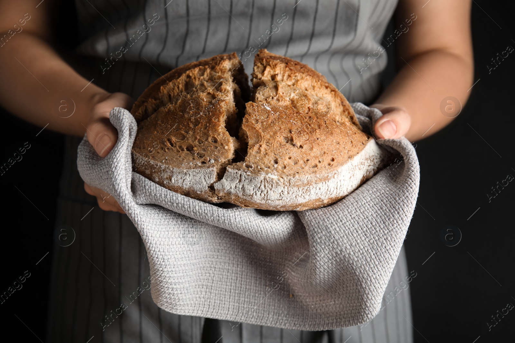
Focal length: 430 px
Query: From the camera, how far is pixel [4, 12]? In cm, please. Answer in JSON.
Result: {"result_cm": 56.6}
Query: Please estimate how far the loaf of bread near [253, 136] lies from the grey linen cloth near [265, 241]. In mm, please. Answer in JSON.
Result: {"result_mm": 103}
